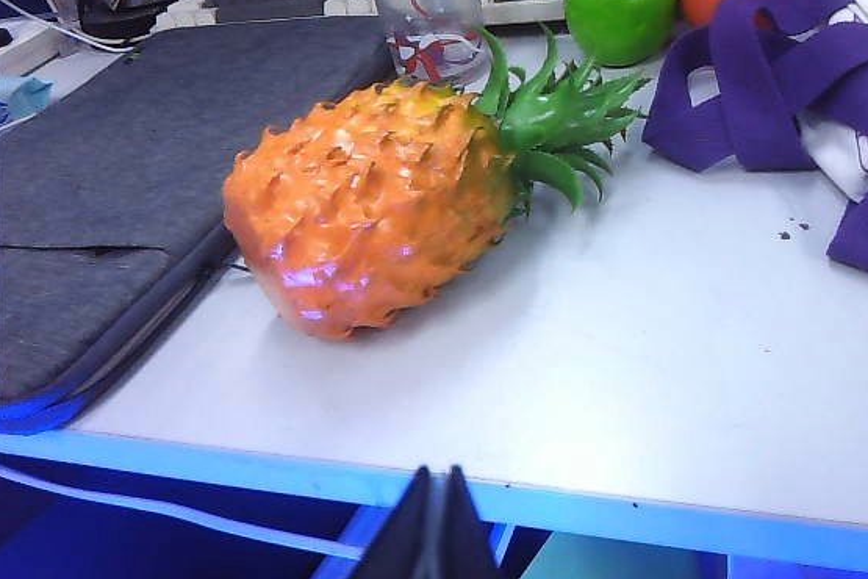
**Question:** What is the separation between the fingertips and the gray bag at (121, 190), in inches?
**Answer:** 16.7

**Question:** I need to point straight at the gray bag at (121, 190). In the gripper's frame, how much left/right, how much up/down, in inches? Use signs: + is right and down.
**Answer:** -9.4, 5.7

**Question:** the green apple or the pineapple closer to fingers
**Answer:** pineapple

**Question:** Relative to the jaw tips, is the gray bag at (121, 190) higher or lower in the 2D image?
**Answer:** higher

